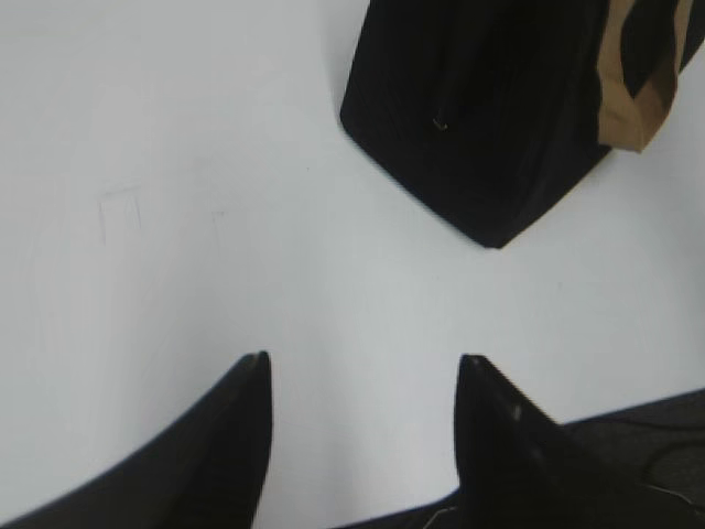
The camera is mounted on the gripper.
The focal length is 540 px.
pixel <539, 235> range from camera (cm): 37.6
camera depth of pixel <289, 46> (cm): 44.2
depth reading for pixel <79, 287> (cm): 37.6
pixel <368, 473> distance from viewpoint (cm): 32.4
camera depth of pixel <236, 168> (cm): 40.5
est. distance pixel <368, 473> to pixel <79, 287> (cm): 23.1
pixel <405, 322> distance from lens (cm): 35.7
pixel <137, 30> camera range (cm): 45.0
